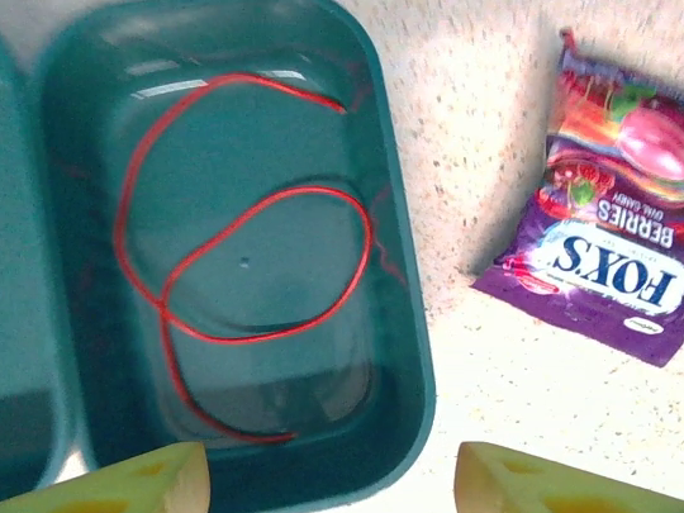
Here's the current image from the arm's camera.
Taking leftward in the camera view as positive, is the sideways position of the glossy purple foil packet located at x=602, y=260 minus that of the gripper positive or negative?
Answer:
negative
Suppose the teal bin located at x=188, y=110 gets bumped rightward in the photo. Does that move it toward the centre?
Answer:
yes
